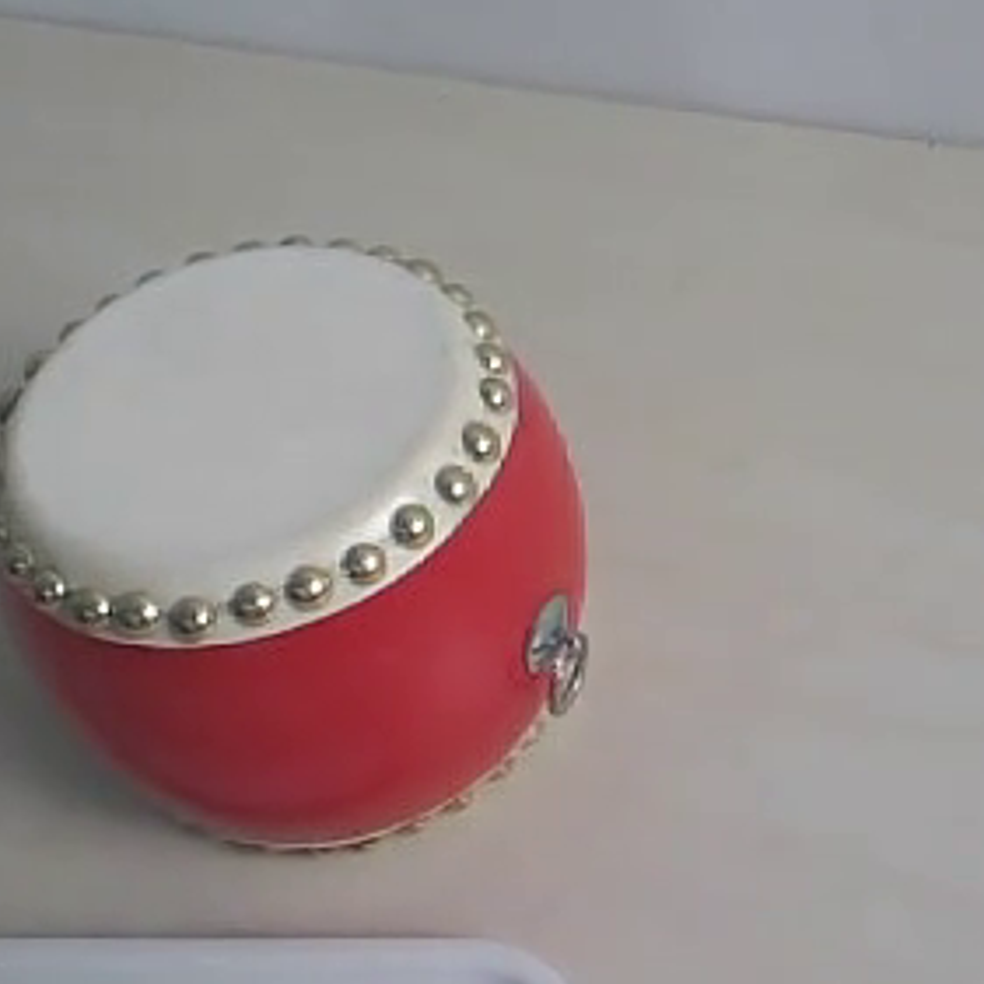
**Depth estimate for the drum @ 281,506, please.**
36.8 cm

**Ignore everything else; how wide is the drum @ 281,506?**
13.0 cm

